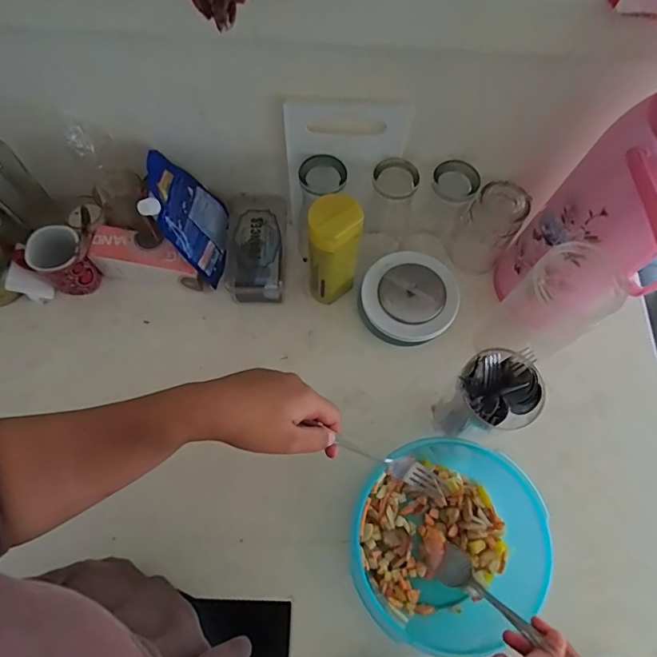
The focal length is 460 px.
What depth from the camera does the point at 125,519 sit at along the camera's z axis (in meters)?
0.56

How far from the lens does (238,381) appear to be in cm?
39.5

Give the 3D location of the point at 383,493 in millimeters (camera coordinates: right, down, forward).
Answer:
(66, 199, 561)

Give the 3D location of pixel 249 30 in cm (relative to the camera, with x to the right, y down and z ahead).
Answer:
(-7.0, -26.3, 41.1)

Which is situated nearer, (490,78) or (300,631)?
(490,78)

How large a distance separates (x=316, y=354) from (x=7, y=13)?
0.47m

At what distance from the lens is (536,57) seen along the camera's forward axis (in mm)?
459

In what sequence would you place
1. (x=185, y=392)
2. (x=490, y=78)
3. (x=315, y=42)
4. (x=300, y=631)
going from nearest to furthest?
(x=185, y=392) < (x=315, y=42) < (x=490, y=78) < (x=300, y=631)

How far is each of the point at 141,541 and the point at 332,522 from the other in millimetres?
230

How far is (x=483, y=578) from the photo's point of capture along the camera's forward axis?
21.25 inches

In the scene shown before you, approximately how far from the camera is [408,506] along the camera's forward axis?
565mm

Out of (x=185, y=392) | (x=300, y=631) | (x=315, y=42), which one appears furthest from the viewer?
(x=300, y=631)

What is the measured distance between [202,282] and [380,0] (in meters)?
0.41

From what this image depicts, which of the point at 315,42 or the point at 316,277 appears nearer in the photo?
the point at 315,42

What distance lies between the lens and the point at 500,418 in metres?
0.45

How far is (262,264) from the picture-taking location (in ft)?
2.03

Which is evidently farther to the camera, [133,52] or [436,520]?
[436,520]

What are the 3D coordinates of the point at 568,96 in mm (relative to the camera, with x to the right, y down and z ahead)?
(260, -251, 503)

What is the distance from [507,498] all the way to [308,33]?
540mm

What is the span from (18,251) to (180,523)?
0.41m

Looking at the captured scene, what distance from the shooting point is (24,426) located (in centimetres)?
36.5

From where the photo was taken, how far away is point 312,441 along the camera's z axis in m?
0.39

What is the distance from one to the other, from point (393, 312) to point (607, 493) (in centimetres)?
35.6
